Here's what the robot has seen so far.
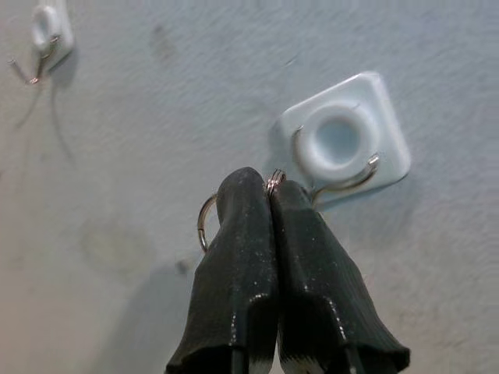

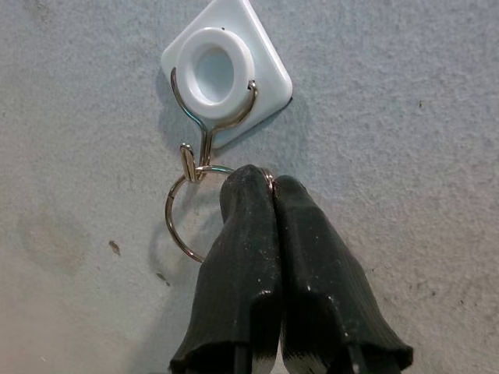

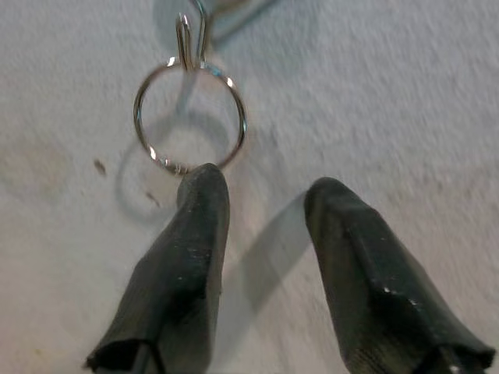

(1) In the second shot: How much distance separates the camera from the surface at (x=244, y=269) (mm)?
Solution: It's about 60 mm away.
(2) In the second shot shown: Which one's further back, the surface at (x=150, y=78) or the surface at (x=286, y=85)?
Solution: I think the surface at (x=150, y=78).
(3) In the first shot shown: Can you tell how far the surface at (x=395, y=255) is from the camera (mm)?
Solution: Approximately 119 mm.
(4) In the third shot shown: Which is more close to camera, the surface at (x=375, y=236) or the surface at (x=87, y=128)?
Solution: The surface at (x=375, y=236) sits closer.
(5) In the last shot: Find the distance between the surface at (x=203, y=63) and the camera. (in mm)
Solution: I'd say 111 mm.
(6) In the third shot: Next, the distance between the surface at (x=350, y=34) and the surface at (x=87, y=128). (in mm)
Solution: The distance is about 119 mm.
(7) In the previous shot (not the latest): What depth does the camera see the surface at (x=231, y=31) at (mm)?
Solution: 103 mm.
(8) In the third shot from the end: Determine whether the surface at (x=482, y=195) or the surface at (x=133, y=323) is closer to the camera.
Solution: Looks like the surface at (x=482, y=195).
